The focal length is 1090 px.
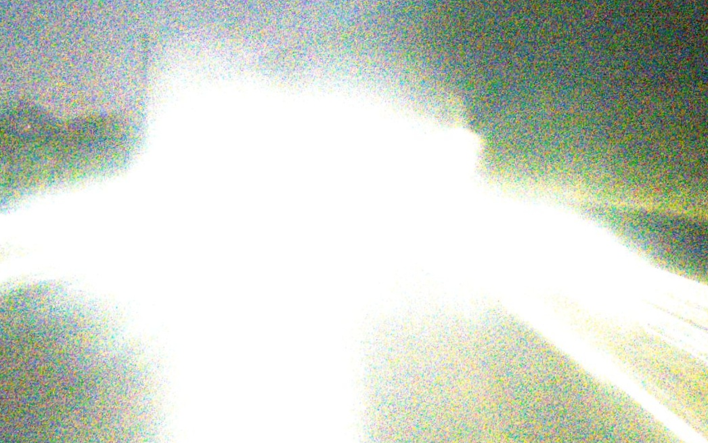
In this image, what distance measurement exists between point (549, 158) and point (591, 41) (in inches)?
989

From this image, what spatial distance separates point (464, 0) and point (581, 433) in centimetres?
3361

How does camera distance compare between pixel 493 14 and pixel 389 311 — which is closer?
pixel 389 311

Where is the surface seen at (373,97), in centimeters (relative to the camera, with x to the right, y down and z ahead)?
(72, -429, 3977)

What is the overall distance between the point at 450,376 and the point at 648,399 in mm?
1501

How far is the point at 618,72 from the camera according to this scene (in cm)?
5807

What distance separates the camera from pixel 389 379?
8370 mm

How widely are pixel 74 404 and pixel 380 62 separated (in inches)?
1300

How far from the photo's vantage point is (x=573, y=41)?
6773 centimetres

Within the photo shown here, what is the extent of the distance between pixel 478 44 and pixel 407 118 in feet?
11.9

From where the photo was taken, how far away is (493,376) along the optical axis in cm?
859

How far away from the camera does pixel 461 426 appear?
6.95m

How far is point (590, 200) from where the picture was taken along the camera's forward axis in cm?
2608

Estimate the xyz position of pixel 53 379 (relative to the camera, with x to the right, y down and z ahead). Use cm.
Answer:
(-228, 114, 852)

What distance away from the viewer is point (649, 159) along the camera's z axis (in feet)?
85.5

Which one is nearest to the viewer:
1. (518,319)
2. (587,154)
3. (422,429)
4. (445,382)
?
(422,429)

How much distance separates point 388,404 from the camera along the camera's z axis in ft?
24.6

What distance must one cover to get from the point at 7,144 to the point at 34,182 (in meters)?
2.16

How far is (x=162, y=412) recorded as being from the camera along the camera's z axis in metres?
7.21

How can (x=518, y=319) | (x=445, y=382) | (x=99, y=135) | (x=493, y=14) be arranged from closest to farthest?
(x=445, y=382), (x=518, y=319), (x=99, y=135), (x=493, y=14)

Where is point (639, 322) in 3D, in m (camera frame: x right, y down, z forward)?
(2.76, 0.93, 10.49)

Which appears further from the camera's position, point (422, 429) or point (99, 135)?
point (99, 135)

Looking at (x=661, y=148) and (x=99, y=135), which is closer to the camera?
(x=661, y=148)
